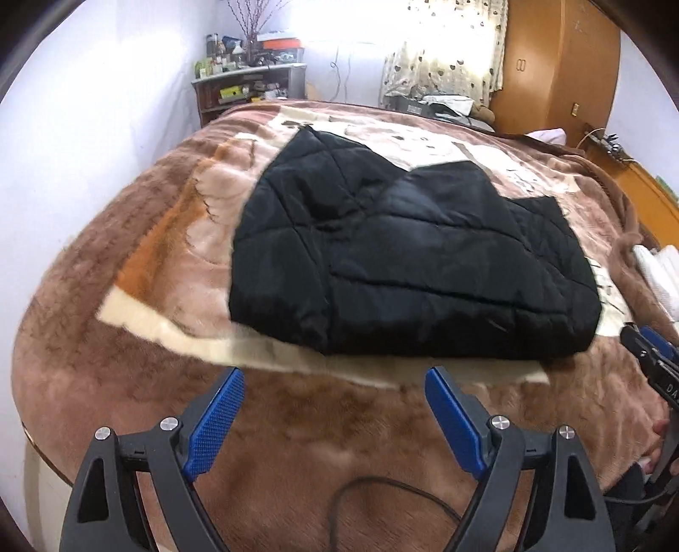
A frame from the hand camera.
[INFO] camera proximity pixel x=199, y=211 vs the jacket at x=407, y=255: the jacket at x=407, y=255
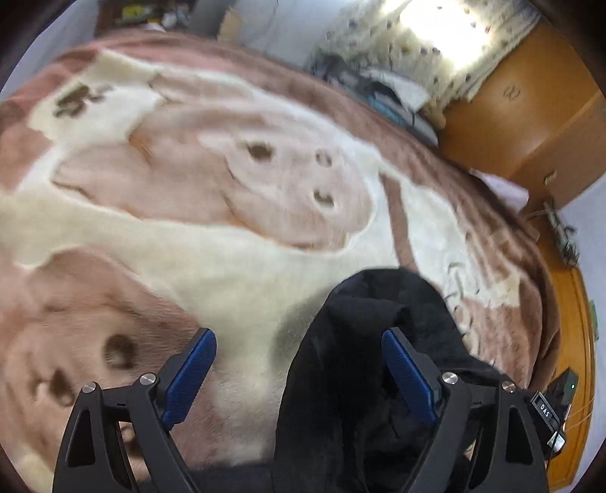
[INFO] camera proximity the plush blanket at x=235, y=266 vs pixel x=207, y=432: pixel x=207, y=432
